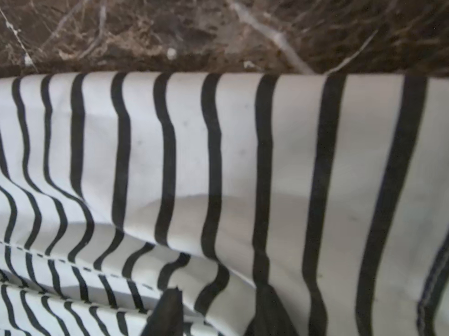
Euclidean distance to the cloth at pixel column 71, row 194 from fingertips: 85 millimetres
